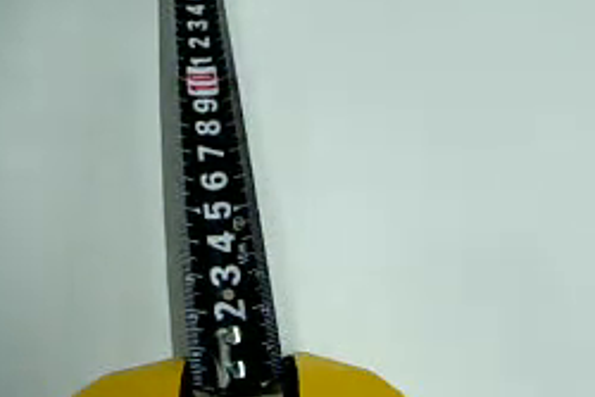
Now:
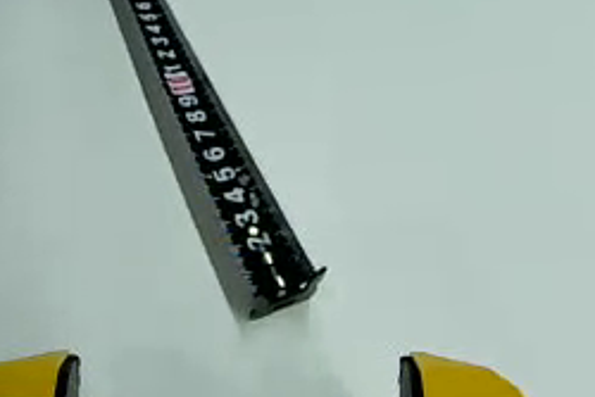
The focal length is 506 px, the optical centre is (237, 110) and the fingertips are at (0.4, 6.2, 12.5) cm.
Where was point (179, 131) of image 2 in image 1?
[179, 145]
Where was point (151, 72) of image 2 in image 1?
[172, 63]
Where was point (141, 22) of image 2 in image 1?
[181, 1]
